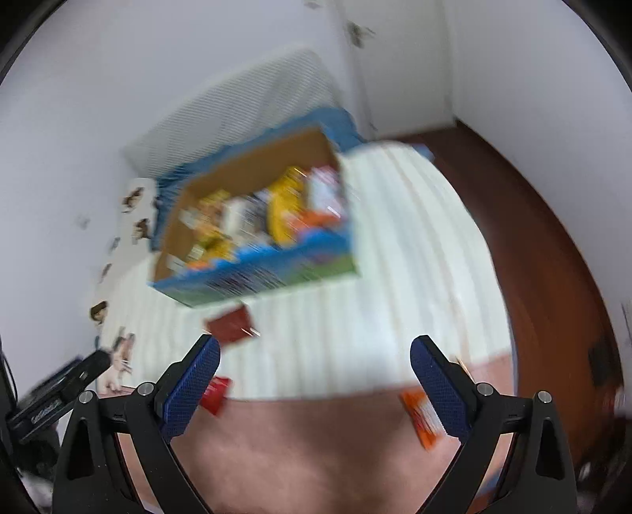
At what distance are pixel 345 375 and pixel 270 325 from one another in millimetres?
126

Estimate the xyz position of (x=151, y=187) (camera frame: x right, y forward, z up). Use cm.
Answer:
(-104.6, 125.4, 55.1)

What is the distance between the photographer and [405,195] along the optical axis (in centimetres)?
36.3

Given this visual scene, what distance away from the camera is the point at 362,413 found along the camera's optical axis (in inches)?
9.80

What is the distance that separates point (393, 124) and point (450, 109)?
541 mm

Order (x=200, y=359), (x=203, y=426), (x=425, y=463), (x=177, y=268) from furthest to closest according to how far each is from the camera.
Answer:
(x=177, y=268), (x=203, y=426), (x=425, y=463), (x=200, y=359)

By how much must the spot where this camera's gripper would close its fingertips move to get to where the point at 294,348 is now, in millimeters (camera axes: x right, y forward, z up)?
(-26, 179, -62)

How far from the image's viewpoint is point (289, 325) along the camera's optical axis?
0.324 m

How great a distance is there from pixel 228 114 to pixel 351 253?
4.888ft

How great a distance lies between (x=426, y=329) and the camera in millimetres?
274

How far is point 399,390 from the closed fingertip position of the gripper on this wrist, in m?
0.182

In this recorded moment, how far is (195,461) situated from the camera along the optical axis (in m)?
0.275

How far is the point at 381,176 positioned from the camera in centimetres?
39.7

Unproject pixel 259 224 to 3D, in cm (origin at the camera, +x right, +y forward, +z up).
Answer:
(-8.9, 39.1, 7.9)

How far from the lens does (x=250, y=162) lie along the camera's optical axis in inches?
16.08

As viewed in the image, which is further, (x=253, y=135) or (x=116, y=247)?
(x=253, y=135)

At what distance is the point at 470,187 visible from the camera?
1.181 m

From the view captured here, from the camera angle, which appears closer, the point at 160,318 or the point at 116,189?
the point at 160,318

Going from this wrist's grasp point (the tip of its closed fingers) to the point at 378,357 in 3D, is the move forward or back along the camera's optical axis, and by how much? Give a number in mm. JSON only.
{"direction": "forward", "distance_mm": 143}

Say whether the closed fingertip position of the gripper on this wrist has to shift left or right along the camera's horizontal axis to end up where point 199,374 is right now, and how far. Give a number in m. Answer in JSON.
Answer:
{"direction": "left", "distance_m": 0.047}

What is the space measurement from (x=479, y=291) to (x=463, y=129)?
6.361ft

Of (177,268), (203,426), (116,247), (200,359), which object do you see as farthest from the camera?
(116,247)

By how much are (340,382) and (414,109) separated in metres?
1.885

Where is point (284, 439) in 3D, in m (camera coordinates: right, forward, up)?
(-0.038, 0.260, -0.215)

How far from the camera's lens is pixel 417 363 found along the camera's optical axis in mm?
98

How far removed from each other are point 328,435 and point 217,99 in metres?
1.670

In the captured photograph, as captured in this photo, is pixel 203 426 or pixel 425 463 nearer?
pixel 425 463
